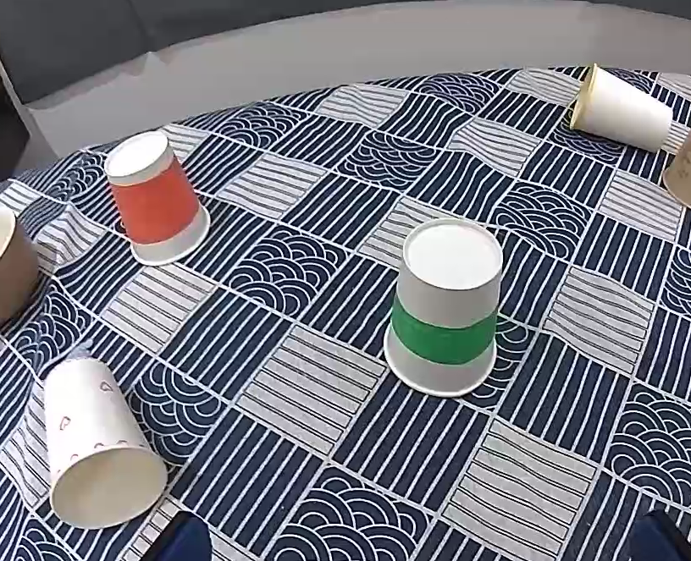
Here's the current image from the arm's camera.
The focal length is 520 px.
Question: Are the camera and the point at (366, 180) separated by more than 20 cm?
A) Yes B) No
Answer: A

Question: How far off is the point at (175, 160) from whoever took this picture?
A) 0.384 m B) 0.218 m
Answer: A

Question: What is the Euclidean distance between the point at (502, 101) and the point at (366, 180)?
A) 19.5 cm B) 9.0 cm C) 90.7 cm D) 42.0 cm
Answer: A

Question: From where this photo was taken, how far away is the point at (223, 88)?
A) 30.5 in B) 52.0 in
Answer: A

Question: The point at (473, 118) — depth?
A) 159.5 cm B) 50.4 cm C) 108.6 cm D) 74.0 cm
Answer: B

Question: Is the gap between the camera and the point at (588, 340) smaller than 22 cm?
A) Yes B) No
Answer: B

